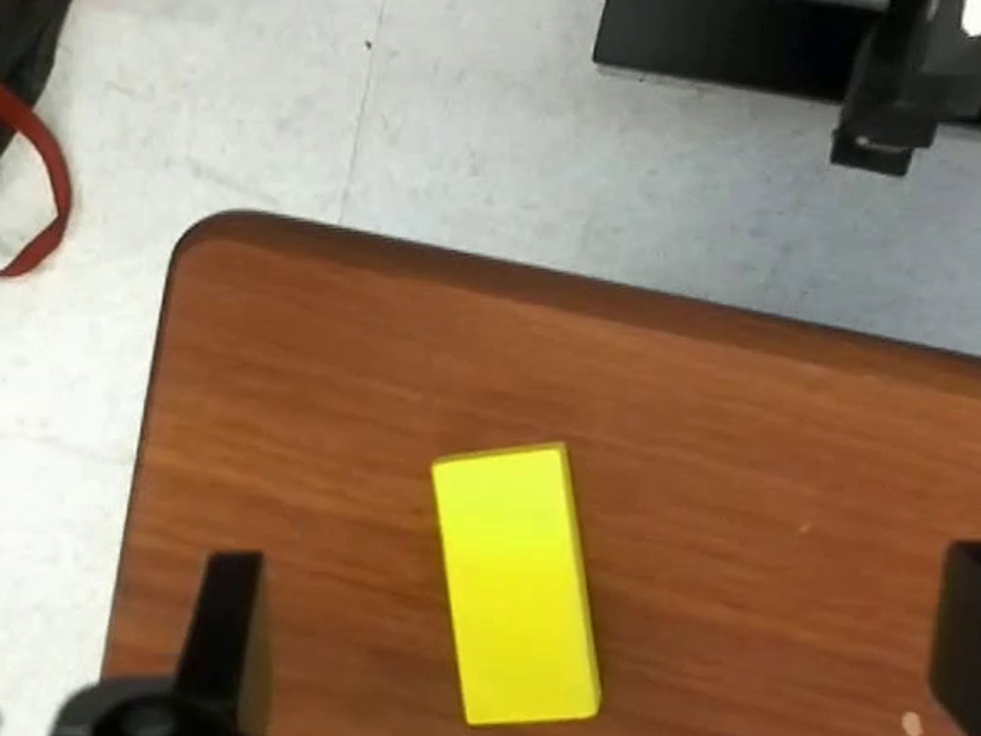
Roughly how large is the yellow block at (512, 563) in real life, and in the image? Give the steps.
Physical size ≈ 5.9 cm
Opposite edges: (498, 453), (534, 721)
Size in pixels = √((534 - 498)² + (721 - 453)²) = 270 px
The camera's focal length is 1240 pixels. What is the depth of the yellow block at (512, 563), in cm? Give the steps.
Depth = focal length · physical size / size in pixels = 1240 · 5.9 / 270 = 27.1 cm
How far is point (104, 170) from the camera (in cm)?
111.9
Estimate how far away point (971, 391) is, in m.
0.259
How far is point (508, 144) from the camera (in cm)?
102.3
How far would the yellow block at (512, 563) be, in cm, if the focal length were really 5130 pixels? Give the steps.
Depth = focal length · physical size / size in pixels = 5130 · 5.9 / 270 = 112.1 cm
